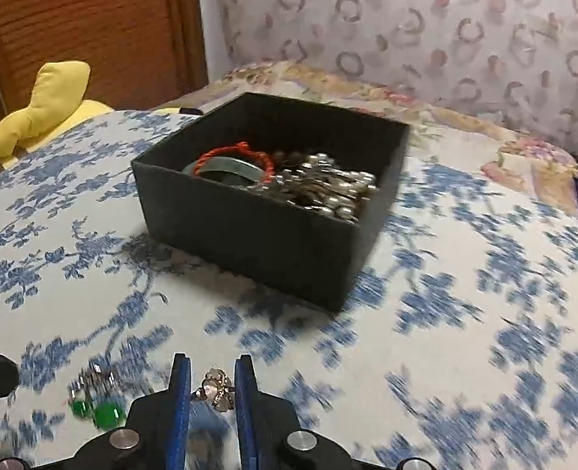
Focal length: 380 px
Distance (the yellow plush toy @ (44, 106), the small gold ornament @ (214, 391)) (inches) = 24.9
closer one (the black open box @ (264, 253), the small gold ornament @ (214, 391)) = small gold ornament
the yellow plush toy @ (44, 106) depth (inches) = 20.7
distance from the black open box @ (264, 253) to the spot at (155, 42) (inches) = 47.0
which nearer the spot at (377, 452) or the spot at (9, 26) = spot at (377, 452)
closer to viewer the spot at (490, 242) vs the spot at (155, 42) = spot at (490, 242)
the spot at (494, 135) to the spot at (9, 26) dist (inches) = 56.3
